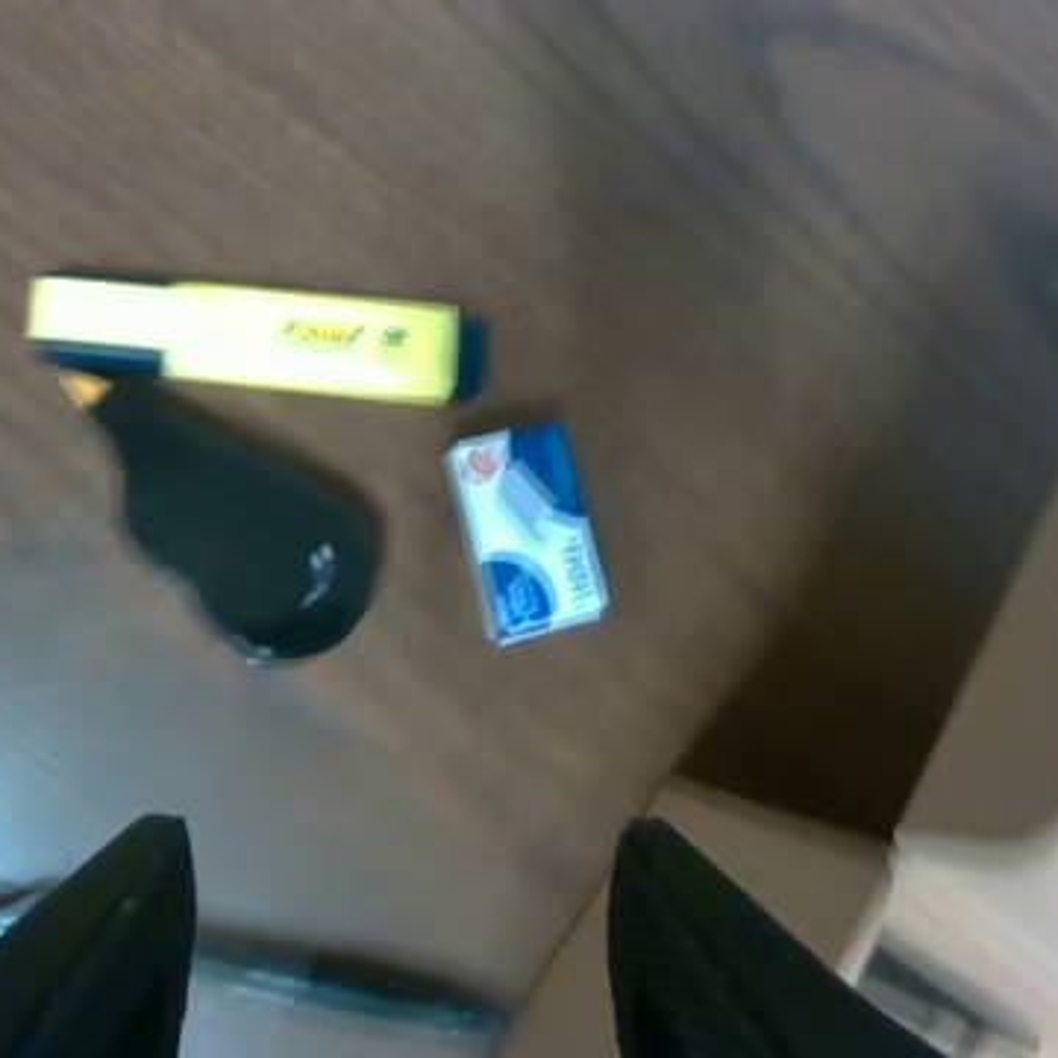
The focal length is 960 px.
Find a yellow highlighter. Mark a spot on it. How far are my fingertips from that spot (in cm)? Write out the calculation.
Where the fingertips would meet: at (387, 867), depth ≈ 9.5 cm
Yellow highlighter: at (207, 333), depth ≈ 24.4 cm
Ahead = object depth - fingertip depth = 24.4 - 9.5 = 14.9 cm
Right of the fingertips ≈ -4.8 cm
Down from the fingertips ≈ -8.4 cm
Straight-line distance = sqrt(ahead^2 + right^2 + down^2) = sqrt(14.9^2 + (-4.8)^2 + (-8.4)^2) = 17.8 cm
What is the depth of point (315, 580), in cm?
24.0
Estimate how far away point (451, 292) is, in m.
0.27
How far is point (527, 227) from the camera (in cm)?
27.5
